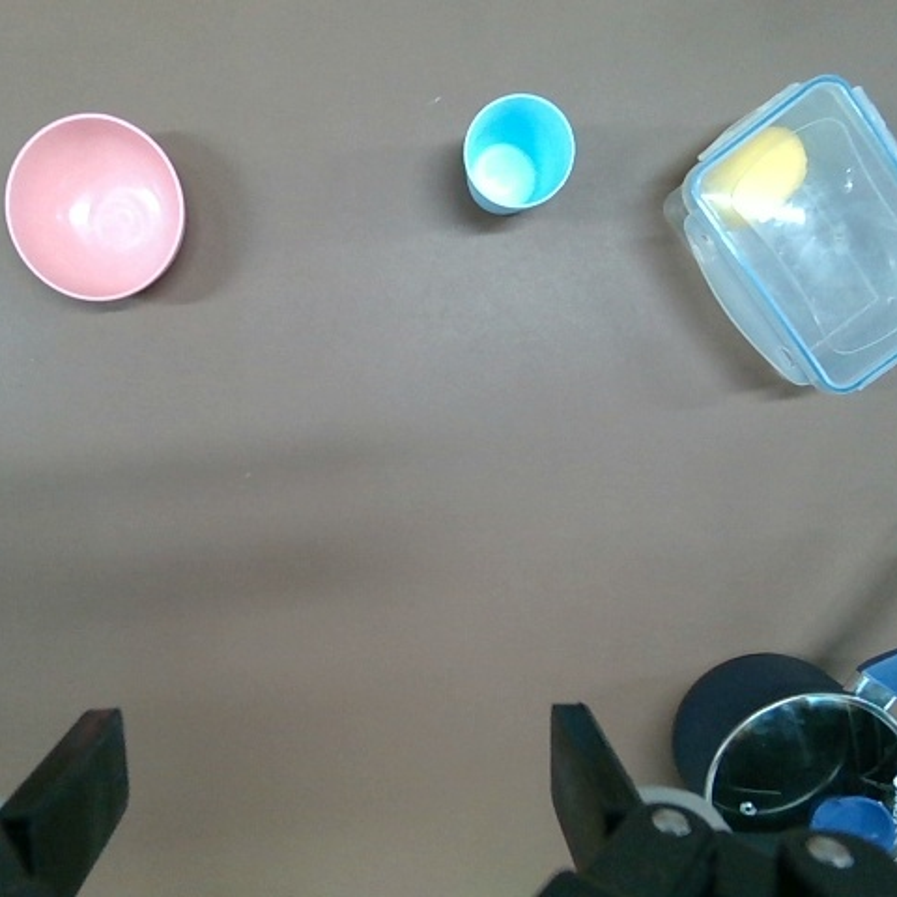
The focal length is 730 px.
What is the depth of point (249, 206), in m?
0.58
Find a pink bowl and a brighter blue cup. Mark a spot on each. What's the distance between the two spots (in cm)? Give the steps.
Pink bowl: at (96, 204), depth ≈ 57.1 cm
Brighter blue cup: at (520, 144), depth ≈ 55.8 cm
Difference across the image ≈ 33.7 cm
Depth difference = 57.1 - 55.8 = 1.3 cm
Total distance = √(difference across the image² + depth difference²) = √(33.7² + 1.3²) = 33.7 cm
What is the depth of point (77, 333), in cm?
59.6
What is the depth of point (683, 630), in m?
0.63
